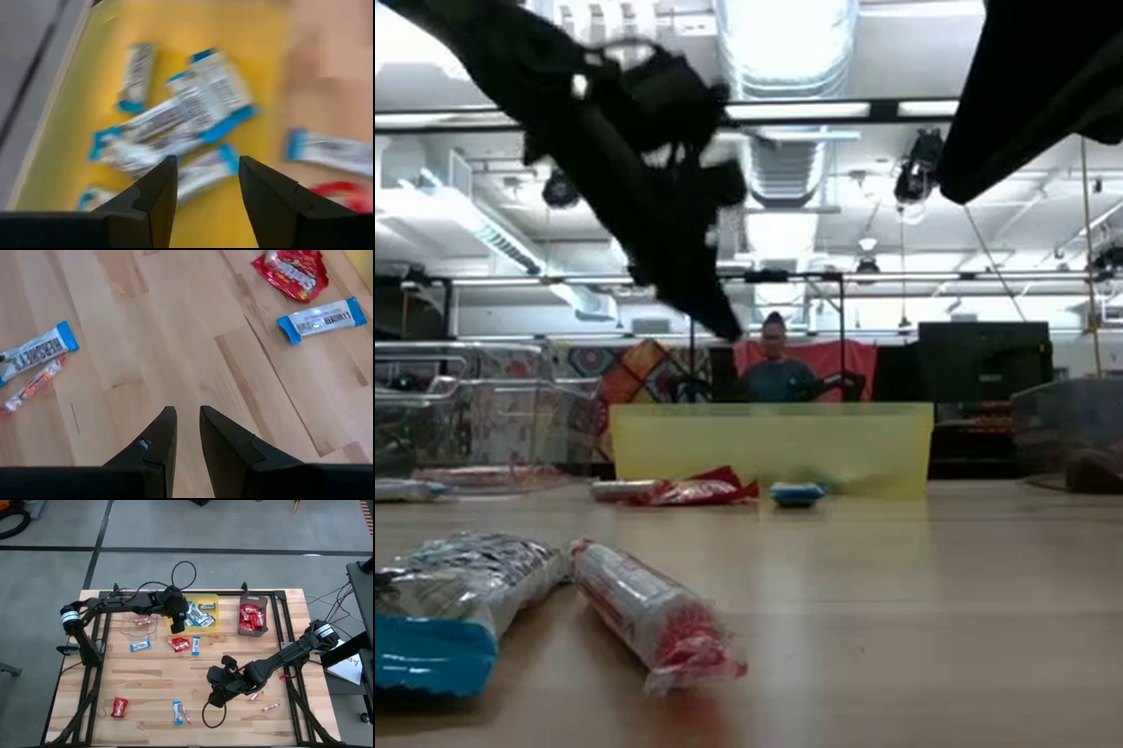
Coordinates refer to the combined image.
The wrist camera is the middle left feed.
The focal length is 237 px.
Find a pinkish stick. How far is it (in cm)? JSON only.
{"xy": [32, 384], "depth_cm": 23.3}
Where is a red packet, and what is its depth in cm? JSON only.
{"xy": [291, 270], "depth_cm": 27.1}
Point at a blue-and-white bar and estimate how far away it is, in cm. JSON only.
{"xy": [29, 353], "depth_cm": 23.8}
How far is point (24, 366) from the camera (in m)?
0.238
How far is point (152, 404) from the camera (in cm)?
24.0
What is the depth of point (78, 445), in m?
0.229
